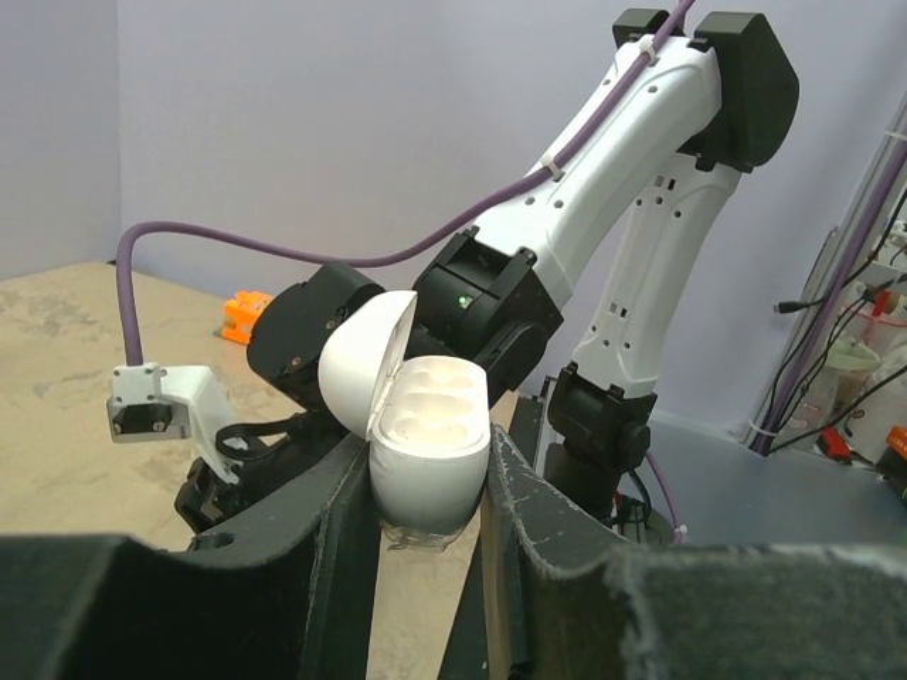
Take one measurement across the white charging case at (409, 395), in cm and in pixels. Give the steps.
True size ≈ 4.9 cm
Endpoints: (364, 305), (470, 517)
Size in the image = sqrt((470 - 364)^2 + (517 - 305)^2) = 237 px
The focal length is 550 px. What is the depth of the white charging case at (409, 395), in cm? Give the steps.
Distance from the camera = focal length * true size / size in the image = 550 * 4.9 / 237 = 11.4 cm
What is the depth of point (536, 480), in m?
0.102
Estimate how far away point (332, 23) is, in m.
0.721
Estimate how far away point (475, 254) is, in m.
0.326
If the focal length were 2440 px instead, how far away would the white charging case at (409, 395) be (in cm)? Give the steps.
Distance from the camera = focal length * true size / size in the image = 2440 * 4.9 / 237 = 50.4 cm
